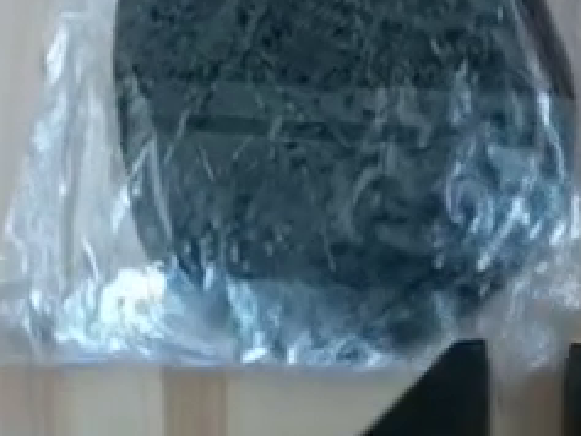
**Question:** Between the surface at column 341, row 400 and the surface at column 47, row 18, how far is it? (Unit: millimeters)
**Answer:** ~97 mm

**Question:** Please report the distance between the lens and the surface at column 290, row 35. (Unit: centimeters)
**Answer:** ~12.8 cm

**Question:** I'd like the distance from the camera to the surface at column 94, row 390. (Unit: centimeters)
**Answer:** ~13.8 cm

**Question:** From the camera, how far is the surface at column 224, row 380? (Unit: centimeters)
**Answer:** ~12.7 cm

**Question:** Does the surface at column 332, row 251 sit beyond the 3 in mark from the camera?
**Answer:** yes

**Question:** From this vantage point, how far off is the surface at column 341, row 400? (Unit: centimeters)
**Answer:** ~11.7 cm

